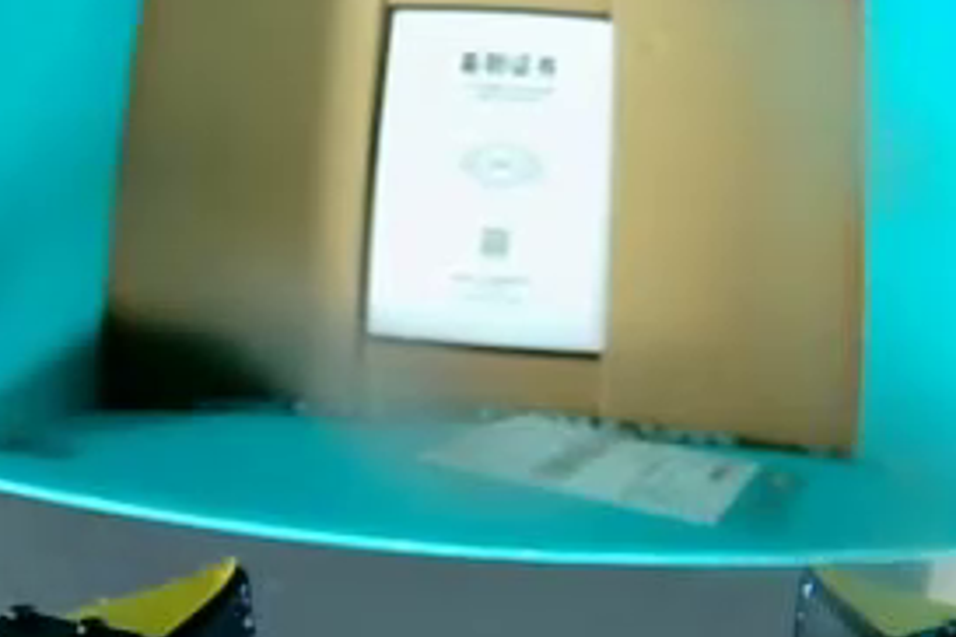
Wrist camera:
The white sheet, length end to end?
A ruler laid along the white sheet would read about 16.6 cm.

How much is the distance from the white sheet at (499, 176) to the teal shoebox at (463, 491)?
The real-world distance between the white sheet and the teal shoebox is approximately 16.5 cm.

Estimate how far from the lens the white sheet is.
The z-distance from the camera to the white sheet is 34.5 cm.

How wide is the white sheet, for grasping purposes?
The span of the white sheet from edge to edge is 11.1 cm.

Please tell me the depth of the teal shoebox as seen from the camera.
The camera is separated from the teal shoebox by 23.5 cm.

